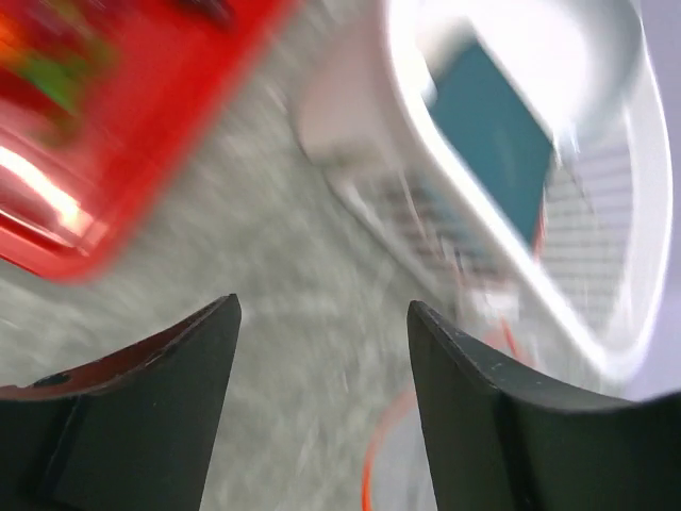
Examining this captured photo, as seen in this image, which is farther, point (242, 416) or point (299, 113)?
point (299, 113)

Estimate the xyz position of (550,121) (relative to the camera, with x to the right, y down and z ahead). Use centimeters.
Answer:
(23.8, -15.3, 46.5)

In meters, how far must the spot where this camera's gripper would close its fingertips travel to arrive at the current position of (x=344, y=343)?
0.24

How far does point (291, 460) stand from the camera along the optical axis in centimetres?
35.0

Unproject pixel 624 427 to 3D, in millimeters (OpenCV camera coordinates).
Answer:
(29, 17, 42)

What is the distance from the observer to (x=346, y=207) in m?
0.39

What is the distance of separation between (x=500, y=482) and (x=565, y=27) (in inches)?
18.13

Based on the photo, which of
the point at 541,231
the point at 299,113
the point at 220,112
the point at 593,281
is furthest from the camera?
the point at 593,281

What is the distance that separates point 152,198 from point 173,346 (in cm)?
22.7

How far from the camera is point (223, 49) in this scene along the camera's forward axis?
0.32 meters

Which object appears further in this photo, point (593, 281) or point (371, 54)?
point (593, 281)

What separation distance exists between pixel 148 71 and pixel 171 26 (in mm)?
41

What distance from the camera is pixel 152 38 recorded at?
293 mm

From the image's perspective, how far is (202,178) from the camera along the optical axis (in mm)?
315

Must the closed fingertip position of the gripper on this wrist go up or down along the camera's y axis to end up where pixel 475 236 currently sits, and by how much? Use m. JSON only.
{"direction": "up", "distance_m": 0.032}

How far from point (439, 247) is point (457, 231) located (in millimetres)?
46

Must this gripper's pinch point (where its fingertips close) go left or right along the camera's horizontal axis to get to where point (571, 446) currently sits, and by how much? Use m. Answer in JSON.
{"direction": "right", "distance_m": 0.034}

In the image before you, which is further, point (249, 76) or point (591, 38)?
point (591, 38)

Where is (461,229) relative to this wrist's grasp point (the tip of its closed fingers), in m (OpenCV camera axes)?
(0.091, -0.038, 0.139)

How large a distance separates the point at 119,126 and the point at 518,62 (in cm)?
36.5

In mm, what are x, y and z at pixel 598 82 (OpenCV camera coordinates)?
(280, -190, 445)

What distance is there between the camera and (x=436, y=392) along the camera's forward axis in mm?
106

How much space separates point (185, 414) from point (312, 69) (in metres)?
0.34

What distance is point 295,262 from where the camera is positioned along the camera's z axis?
0.36 meters

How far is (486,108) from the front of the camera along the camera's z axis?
1.249 ft

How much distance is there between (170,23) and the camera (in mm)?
300

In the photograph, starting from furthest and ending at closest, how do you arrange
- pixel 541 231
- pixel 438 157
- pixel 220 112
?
pixel 541 231 → pixel 220 112 → pixel 438 157
